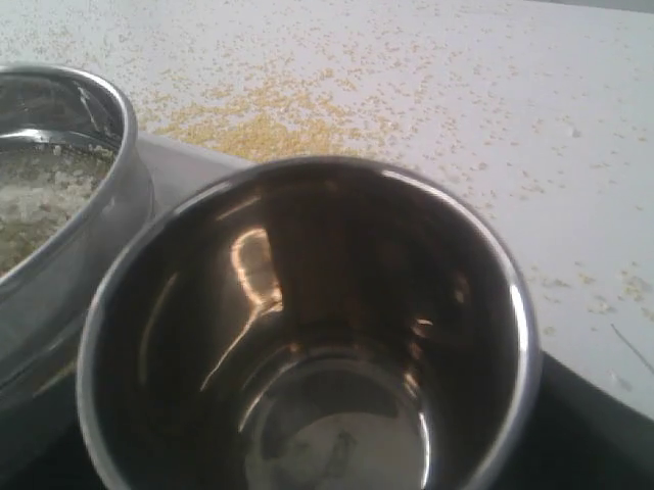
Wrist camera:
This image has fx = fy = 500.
depth reading for the surface at (597, 365) (centimeters) = 16.7
depth reading for the surface at (349, 127) (centimeters) = 28.3
depth reading for the surface at (653, 226) (centimeters) = 20.5
depth reading for the surface at (436, 72) (centimeters) = 31.1
depth reading for the surface at (500, 19) (centimeters) = 34.5
depth reading for the surface at (470, 31) (centimeters) = 34.0
estimated depth of the surface at (227, 147) (centimeters) = 28.2
